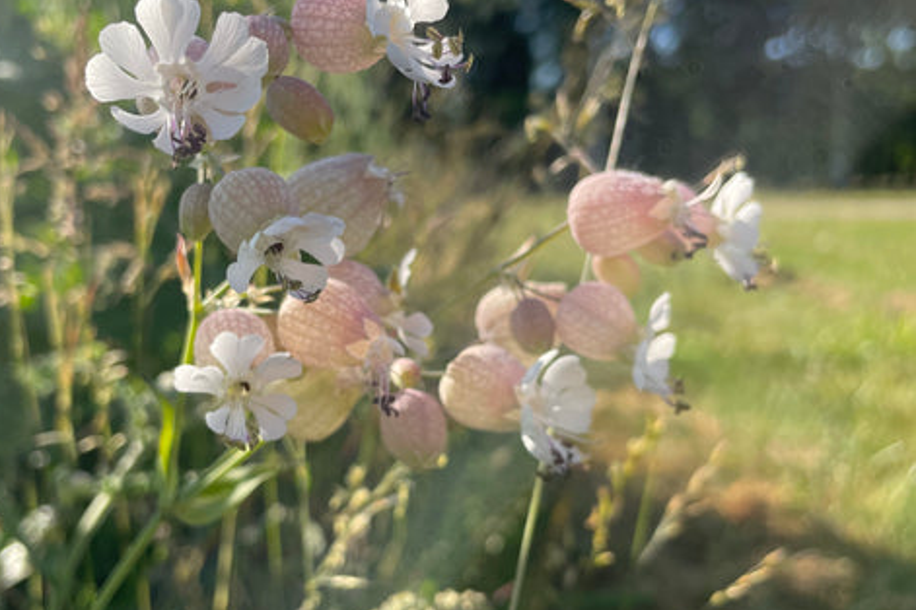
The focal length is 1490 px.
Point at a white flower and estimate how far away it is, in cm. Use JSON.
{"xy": [177, 74], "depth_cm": 16.2}
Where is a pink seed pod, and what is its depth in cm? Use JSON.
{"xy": [345, 195], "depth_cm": 17.6}
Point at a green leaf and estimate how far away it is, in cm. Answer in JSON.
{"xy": [220, 496], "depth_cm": 20.1}
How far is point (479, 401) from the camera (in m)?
0.18
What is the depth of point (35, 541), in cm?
26.1
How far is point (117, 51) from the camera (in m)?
0.16
